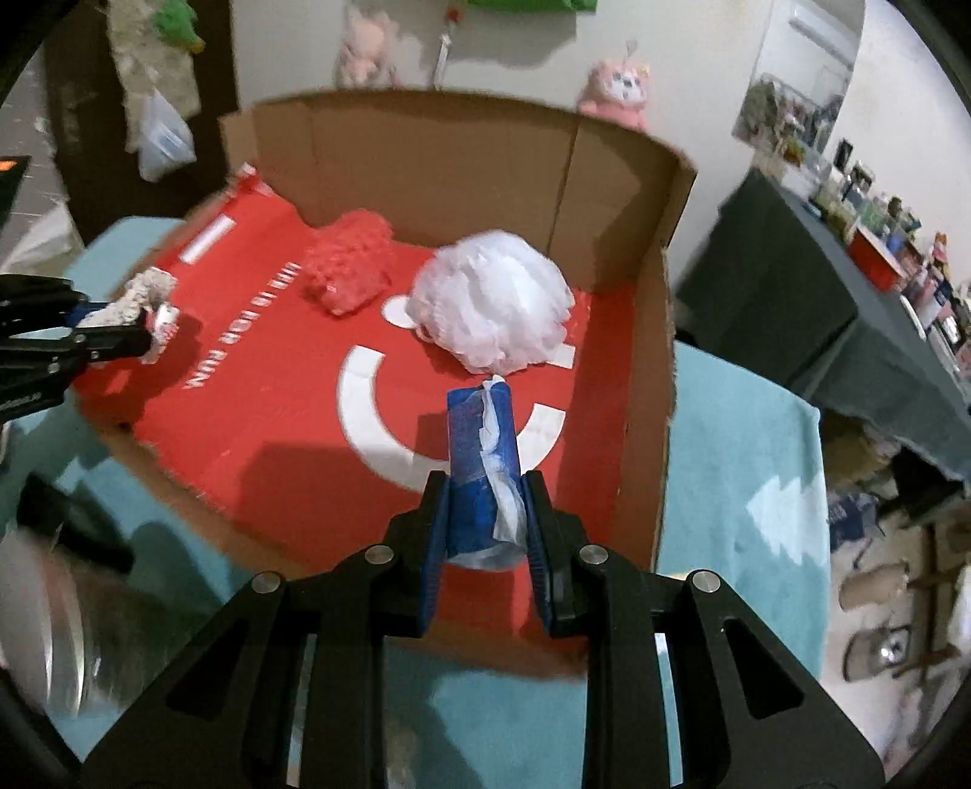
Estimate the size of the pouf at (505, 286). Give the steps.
Actual span ≈ 7.5 cm
Edges: (455, 358), (533, 247)
Apparent span = √((533 - 455)² + (358 - 247)²) = 136 px
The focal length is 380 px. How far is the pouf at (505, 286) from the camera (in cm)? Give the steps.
Depth = focal length · actual span / apparent span = 380 · 7.5 / 136 = 21.0 cm
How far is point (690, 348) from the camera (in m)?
0.27
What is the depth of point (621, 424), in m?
0.19
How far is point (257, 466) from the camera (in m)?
0.17
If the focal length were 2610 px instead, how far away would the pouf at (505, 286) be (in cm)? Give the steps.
Depth = focal length · actual span / apparent span = 2610 · 7.5 / 136 = 143.9 cm
